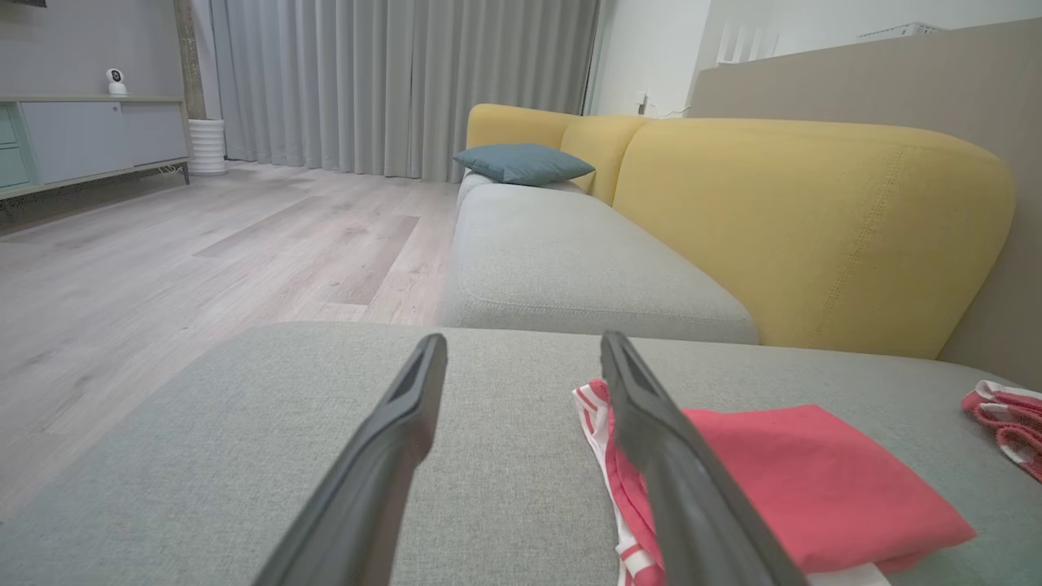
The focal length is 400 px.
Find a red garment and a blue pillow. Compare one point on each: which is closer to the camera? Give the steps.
Red garment: at (851, 511), depth ≈ 22.6 cm
Blue pillow: at (526, 163), depth ≈ 166.6 cm
Compare the depths: 22.6 < 166.6
Answer: red garment
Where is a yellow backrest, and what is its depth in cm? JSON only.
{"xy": [841, 218], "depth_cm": 61.1}
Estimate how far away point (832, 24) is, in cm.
128.7
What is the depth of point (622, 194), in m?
1.54
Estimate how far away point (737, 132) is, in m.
0.94
